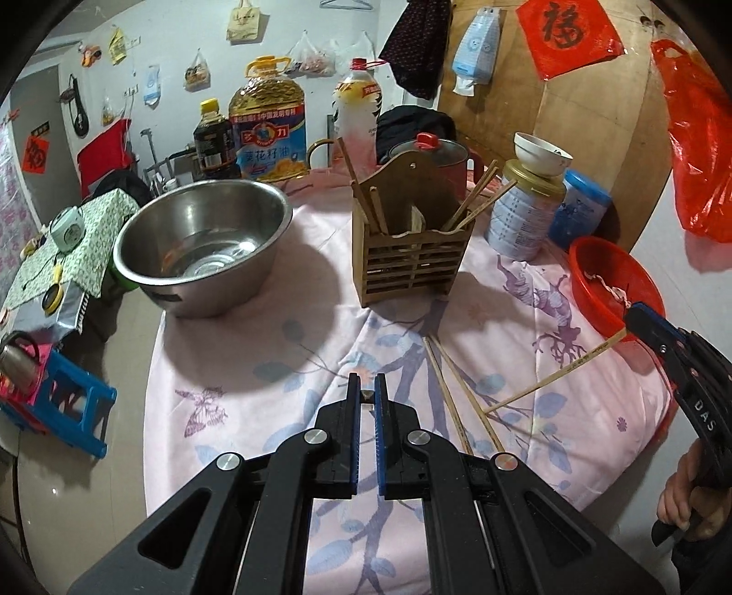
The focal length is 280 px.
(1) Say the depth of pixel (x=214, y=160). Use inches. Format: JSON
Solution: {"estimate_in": 15.3}
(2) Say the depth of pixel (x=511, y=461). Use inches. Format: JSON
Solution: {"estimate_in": 2.5}
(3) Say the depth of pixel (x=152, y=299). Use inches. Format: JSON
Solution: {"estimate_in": 11.4}
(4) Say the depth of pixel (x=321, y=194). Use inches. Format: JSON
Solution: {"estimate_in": 23.0}
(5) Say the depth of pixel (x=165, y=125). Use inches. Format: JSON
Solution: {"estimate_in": 62.2}
